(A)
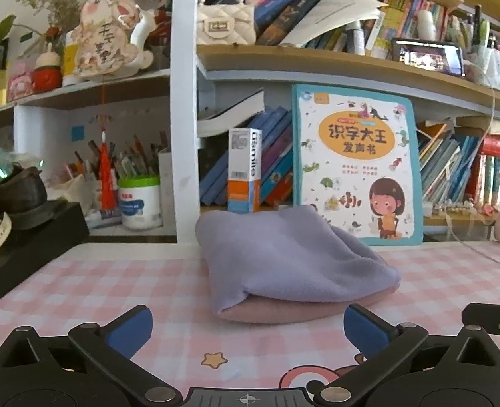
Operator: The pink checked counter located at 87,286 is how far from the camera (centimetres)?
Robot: 31.8
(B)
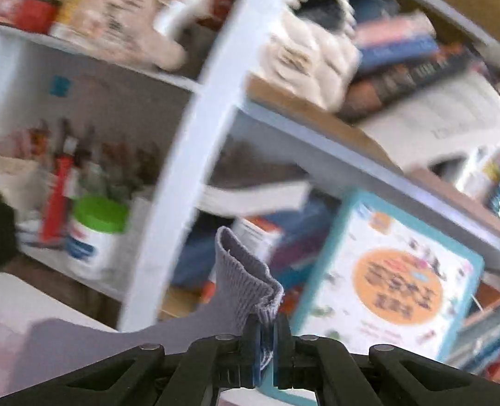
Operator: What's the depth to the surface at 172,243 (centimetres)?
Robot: 36.5
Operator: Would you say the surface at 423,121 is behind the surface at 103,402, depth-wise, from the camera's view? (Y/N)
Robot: Y.
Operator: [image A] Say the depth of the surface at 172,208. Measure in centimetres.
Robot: 54.8
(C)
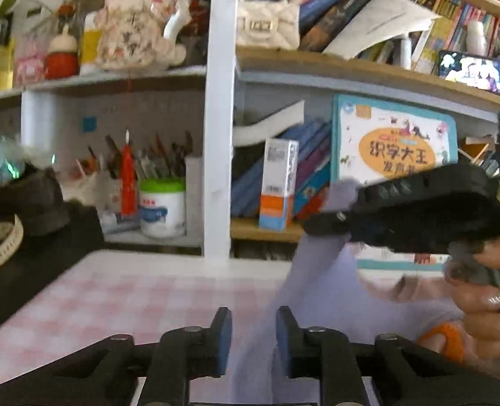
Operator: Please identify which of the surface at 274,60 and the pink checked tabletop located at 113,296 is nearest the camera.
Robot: pink checked tabletop located at 113,296
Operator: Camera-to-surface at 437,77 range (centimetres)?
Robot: 45.9
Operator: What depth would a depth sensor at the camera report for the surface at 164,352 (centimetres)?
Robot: 7.9
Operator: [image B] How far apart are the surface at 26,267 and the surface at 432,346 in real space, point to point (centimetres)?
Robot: 58.3
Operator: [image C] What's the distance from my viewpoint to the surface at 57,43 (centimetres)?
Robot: 49.2
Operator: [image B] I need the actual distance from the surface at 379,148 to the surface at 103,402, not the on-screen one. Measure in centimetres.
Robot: 35.4
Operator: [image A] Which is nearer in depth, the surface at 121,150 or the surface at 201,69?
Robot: surface at 201,69
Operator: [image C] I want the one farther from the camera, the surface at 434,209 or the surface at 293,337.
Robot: surface at 434,209
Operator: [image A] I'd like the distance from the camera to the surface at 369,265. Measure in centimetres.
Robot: 26.7
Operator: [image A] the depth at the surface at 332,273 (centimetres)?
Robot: 26.9
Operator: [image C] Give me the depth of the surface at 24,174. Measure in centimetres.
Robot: 40.1
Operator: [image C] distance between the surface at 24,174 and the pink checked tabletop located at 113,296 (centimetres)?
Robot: 23.5
